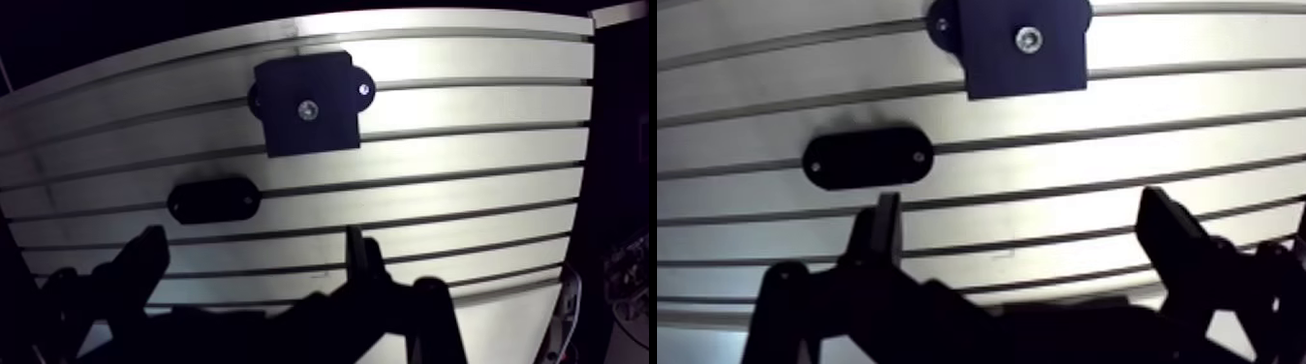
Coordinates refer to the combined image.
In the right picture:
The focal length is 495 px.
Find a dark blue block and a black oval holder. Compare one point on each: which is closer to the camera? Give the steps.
Dark blue block: at (1020, 27), depth ≈ 27.6 cm
Black oval holder: at (865, 156), depth ≈ 37.4 cm
Compare the depths: 27.6 < 37.4
Closer: dark blue block
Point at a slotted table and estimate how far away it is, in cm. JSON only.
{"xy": [1188, 118], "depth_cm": 37.4}
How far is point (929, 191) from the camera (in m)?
0.403
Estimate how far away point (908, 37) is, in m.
0.349
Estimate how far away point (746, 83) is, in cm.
36.2
